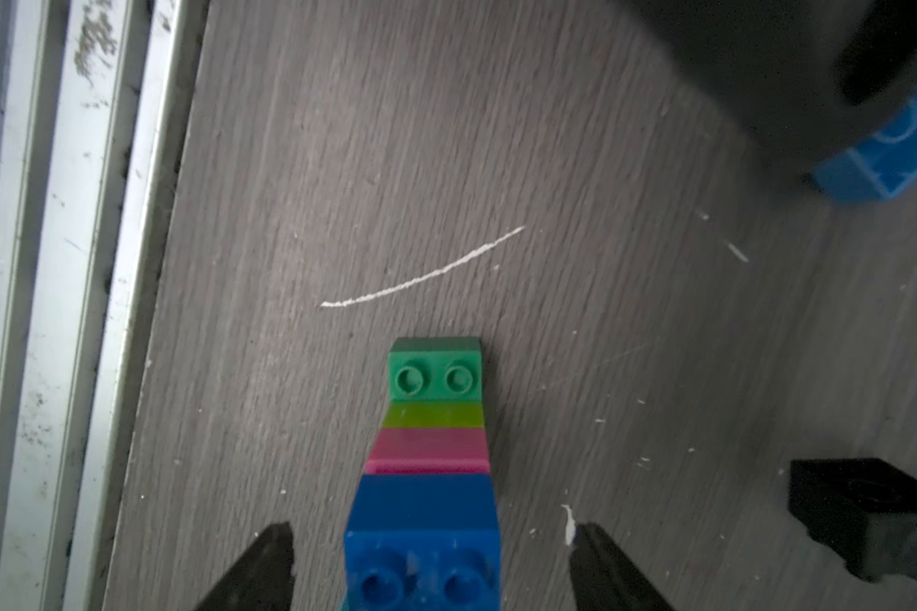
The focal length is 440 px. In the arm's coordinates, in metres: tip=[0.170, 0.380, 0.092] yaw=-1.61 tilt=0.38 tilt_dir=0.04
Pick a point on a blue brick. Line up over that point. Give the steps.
Blue brick: pixel (422, 529)
Spot straight below the gripper: (444, 545)
Offset right in the picture ≈ -0.004 m
Offset up in the picture ≈ 0.007 m
Picture right, in the arm's axes = (cos(yaw), sin(yaw)) = (cos(-1.61), sin(-1.61)) = (-0.039, -0.999)
Picture up, in the arm's axes = (-sin(yaw), cos(yaw)) = (0.999, -0.039)
Move = offset right × picture right + offset up × picture up = -0.004 × (-0.039, -0.999) + 0.007 × (0.999, -0.039) = (0.007, 0.004) m
Goal = tip + move = (0.170, 0.380) + (0.007, 0.004) = (0.177, 0.384) m
Length of the move = √(0.007² + 0.004²) = 0.008 m
Lined up before moving (within 0.02 m)? 0.008 < 0.02, so yes
